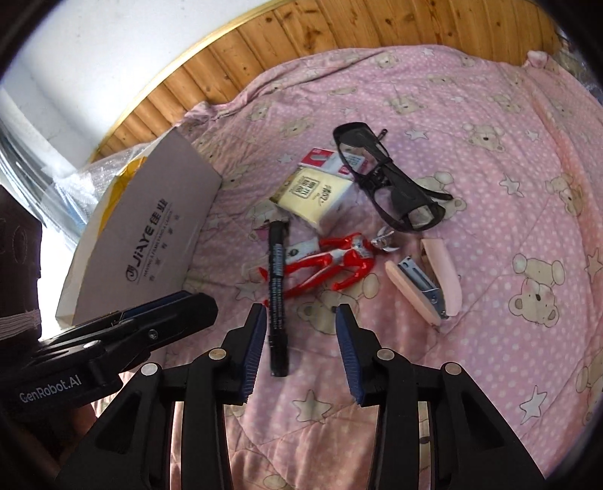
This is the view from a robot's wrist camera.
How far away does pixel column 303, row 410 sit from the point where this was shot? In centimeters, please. About 13.9 centimeters
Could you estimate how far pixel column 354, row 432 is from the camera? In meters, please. About 0.117 meters
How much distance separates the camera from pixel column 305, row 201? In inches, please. About 8.3 inches
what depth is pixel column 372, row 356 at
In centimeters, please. About 7.7 centimeters
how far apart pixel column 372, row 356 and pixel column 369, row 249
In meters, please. About 0.110 meters
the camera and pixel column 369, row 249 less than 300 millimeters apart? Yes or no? Yes
